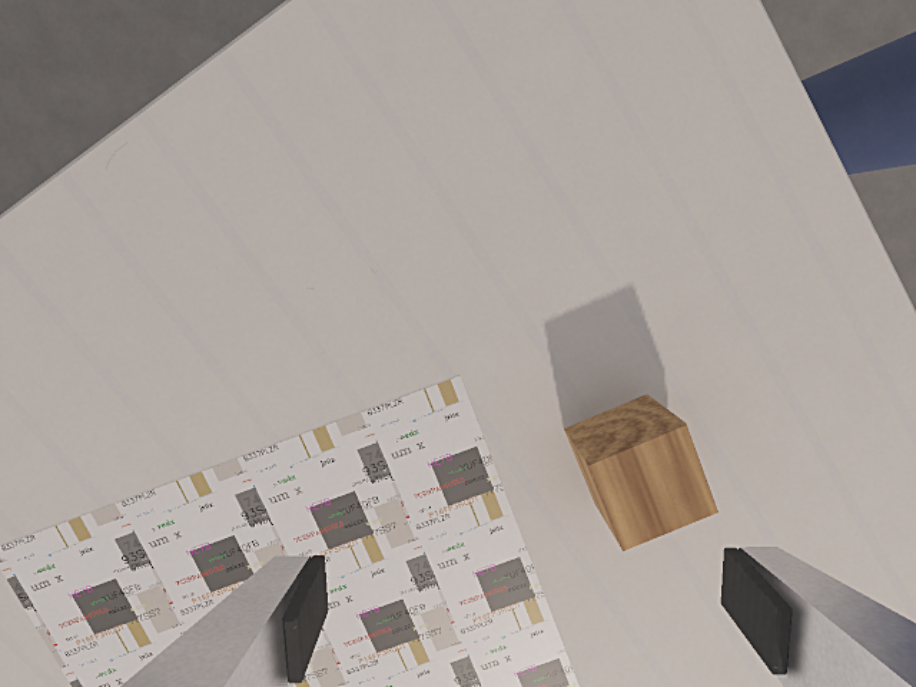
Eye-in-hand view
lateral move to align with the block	Right 0.05 metres
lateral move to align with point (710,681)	Right 0.10 metres
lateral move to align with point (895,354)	Right 0.17 metres
